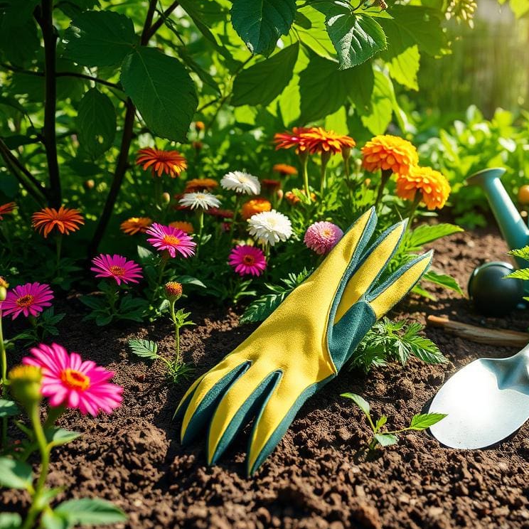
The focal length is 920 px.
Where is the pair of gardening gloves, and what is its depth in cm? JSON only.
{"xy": [299, 343], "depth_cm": 95.3}
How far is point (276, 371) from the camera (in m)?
0.922
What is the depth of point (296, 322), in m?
0.969
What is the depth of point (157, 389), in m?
0.982
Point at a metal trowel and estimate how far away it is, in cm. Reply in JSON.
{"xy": [495, 392], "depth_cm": 100.9}
